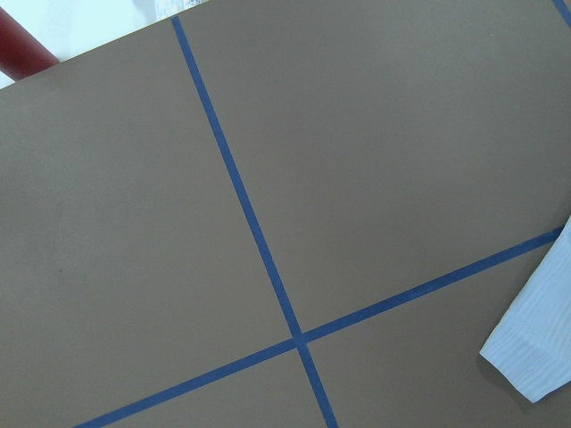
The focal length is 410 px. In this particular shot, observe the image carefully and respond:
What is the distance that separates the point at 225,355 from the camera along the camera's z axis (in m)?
0.407

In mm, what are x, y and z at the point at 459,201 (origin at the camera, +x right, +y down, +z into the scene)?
(174, -15, 416)

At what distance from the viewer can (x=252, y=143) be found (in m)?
0.449

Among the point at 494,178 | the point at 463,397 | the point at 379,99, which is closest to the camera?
the point at 463,397

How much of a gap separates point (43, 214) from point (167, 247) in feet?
0.486

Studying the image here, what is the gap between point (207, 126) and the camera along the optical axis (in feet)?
1.504

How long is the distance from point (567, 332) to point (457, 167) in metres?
0.183

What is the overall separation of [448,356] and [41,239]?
1.425 ft

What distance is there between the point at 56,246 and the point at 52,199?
54 mm

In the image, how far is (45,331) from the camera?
42.8cm

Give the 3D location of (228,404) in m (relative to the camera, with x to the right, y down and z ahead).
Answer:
(-0.055, 0.180, 0.397)

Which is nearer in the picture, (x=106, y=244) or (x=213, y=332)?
(x=213, y=332)

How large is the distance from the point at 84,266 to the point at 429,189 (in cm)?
36.8

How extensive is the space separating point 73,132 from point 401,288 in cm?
39.7

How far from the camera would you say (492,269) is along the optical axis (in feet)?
1.313

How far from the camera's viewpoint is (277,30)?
1.555ft

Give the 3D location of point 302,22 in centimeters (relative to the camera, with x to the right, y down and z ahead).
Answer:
(1.8, -22.1, 47.3)

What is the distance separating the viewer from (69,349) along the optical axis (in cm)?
42.2

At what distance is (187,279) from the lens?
0.425m

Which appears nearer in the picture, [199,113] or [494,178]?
[494,178]

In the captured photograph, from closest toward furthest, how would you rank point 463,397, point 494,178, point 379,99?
1. point 463,397
2. point 494,178
3. point 379,99

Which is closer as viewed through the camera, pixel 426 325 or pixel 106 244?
pixel 426 325

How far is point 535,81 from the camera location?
0.434m
